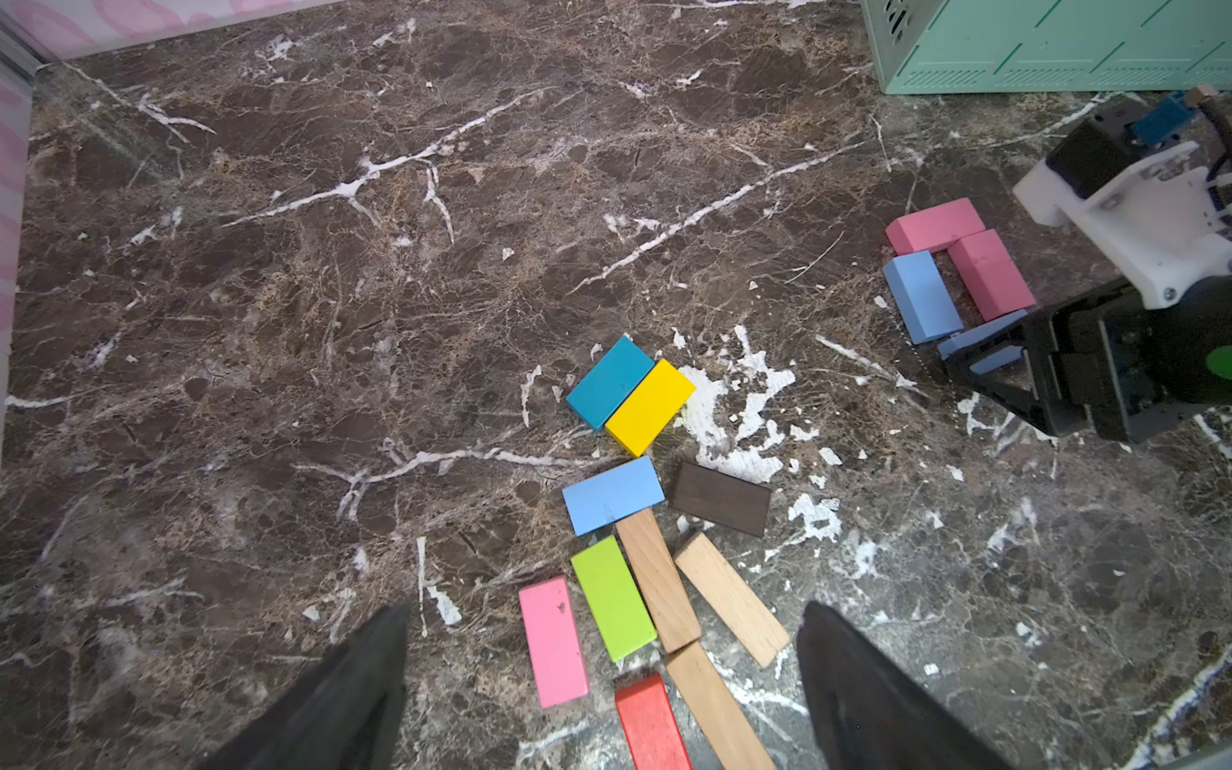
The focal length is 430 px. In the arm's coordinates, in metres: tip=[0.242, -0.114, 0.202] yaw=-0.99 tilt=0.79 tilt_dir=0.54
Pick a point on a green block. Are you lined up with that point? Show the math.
Green block: at (622, 618)
Where the gripper would land if lowered vertically: (591, 568)
Error right in the image: about 0.019 m
Error up in the image: about -0.026 m
Image right, in the arm's axes = (cos(yaw), sin(yaw)) = (cos(-0.99), sin(-0.99)) = (0.549, -0.836)
Image up, in the arm's axes = (-sin(yaw), cos(yaw)) = (0.836, 0.549)
Move = error right * image right + error up * image up = 0.019 * (0.549, -0.836) + (-0.026) * (0.836, 0.549) = (-0.011, -0.030) m
New position = tip + move = (0.242, -0.114) + (-0.011, -0.030) = (0.231, -0.144) m
Distance to move = sqrt((-0.011)^2 + (-0.030)^2) = 0.032 m
Lined up (within 0.02 m)? 0.032 >= 0.02, so no
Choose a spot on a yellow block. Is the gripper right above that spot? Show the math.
Yellow block: at (652, 405)
Where the gripper would land if lowered vertically: (591, 568)
Error right in the image: about 0.040 m
Error up in the image: about 0.096 m
Image right, in the arm's axes = (cos(yaw), sin(yaw)) = (cos(-0.99), sin(-0.99)) = (0.549, -0.836)
Image up, in the arm's axes = (-sin(yaw), cos(yaw)) = (0.836, 0.549)
Move = error right * image right + error up * image up = 0.040 * (0.549, -0.836) + 0.096 * (0.836, 0.549) = (0.102, 0.019) m
New position = tip + move = (0.242, -0.114) + (0.102, 0.019) = (0.344, -0.095) m
Distance to move = sqrt(0.102^2 + 0.019^2) = 0.104 m
Lined up (within 0.02 m)? 0.104 >= 0.02, so no
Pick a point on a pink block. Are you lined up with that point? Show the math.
Pink block: at (558, 664)
Where the gripper would land if lowered vertically: (591, 568)
Error right in the image: about -0.018 m
Error up in the image: about -0.048 m
Image right, in the arm's axes = (cos(yaw), sin(yaw)) = (cos(-0.99), sin(-0.99)) = (0.549, -0.836)
Image up, in the arm's axes = (-sin(yaw), cos(yaw)) = (0.836, 0.549)
Move = error right * image right + error up * image up = -0.018 * (0.549, -0.836) + (-0.048) * (0.836, 0.549) = (-0.050, -0.011) m
New position = tip + move = (0.242, -0.114) + (-0.050, -0.011) = (0.192, -0.125) m
Distance to move = sqrt((-0.050)^2 + (-0.011)^2) = 0.051 m
Lined up (within 0.02 m)? 0.051 >= 0.02, so no
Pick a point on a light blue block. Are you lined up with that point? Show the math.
Light blue block: at (605, 498)
Where the gripper would land if lowered vertically: (591, 568)
Error right in the image: about 0.009 m
Error up in the image: about 0.039 m
Image right, in the arm's axes = (cos(yaw), sin(yaw)) = (cos(-0.99), sin(-0.99)) = (0.549, -0.836)
Image up, in the arm's axes = (-sin(yaw), cos(yaw)) = (0.836, 0.549)
Move = error right * image right + error up * image up = 0.009 * (0.549, -0.836) + 0.039 * (0.836, 0.549) = (0.038, 0.014) m
New position = tip + move = (0.242, -0.114) + (0.038, 0.014) = (0.280, -0.100) m
Distance to move = sqrt(0.038^2 + 0.014^2) = 0.040 m
Lined up (within 0.02 m)? 0.040 >= 0.02, so no
